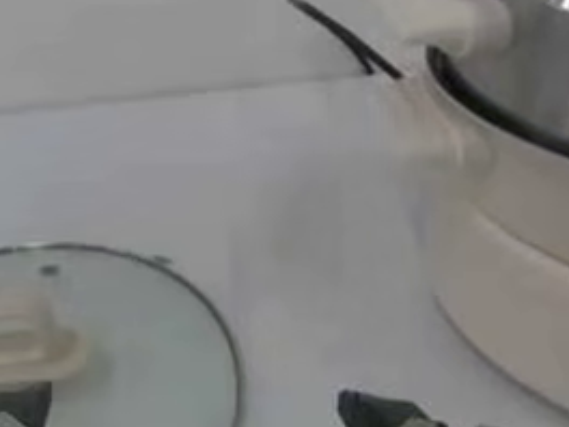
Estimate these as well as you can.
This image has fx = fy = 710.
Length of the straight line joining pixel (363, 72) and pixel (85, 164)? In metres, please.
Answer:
approx 0.302 metres
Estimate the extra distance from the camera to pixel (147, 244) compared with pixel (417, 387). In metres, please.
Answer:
Estimated 0.112 metres.
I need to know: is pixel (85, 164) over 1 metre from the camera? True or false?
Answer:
false
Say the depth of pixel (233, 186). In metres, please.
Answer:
It's roughly 0.586 metres from the lens.
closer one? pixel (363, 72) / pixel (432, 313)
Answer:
Pixel (432, 313), by the look of it.
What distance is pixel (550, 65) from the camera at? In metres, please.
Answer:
About 0.309 metres.
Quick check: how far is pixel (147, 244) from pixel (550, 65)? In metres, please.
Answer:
It comes to 0.309 metres.
